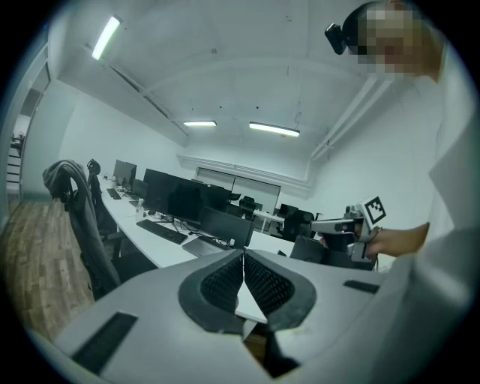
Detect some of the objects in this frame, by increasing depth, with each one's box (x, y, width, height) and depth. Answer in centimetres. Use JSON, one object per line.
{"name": "silver laptop", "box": [182, 238, 48, 19], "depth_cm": 74.6}
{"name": "black keyboard", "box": [136, 220, 52, 24], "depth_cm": 77.6}
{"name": "clear plastic bottle", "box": [136, 199, 8, 23], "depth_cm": 78.1}
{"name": "black computer monitor", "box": [144, 170, 86, 56], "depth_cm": 94.1}
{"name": "black computer monitor", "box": [200, 208, 54, 41], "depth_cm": 99.9}
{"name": "black office chair", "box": [271, 210, 43, 32], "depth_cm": 158.2}
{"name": "black office chair", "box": [228, 193, 14, 9], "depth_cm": 194.9}
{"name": "fluorescent ceiling light", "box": [250, 122, 50, 15], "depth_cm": 223.3}
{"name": "black office chair", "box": [239, 196, 17, 25], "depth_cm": 319.1}
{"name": "black computer monitor", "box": [278, 204, 20, 14], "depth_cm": 348.1}

